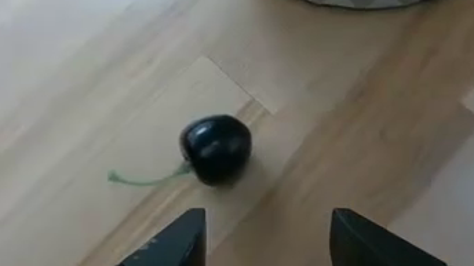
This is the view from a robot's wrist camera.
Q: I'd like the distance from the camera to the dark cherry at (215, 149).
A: 0.148 meters.
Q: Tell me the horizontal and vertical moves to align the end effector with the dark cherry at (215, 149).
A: Left by 0.017 meters; up by 0.006 meters.
